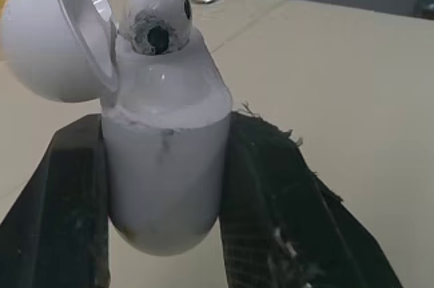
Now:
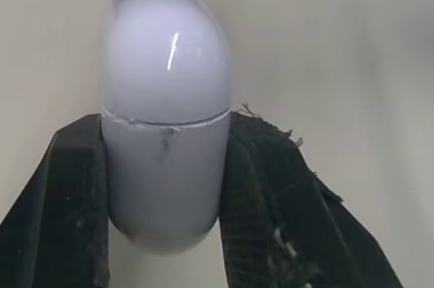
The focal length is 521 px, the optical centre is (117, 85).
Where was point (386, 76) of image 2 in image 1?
out of view
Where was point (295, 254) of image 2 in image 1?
on the gripper
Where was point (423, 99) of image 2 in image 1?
out of view
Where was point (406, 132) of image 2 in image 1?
out of view
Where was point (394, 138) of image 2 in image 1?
out of view
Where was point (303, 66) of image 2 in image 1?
out of view
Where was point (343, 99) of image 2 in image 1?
out of view
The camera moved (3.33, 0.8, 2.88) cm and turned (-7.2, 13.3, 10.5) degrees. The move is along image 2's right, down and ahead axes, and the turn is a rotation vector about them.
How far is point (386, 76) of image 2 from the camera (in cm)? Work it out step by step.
Match in image 1: out of view, so can't triangulate
Estimated depth ≈ 27.4 cm
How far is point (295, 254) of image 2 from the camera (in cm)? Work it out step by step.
Match in image 1: it moves with the camera, so can't triangulate
Estimated depth ≈ 6.2 cm
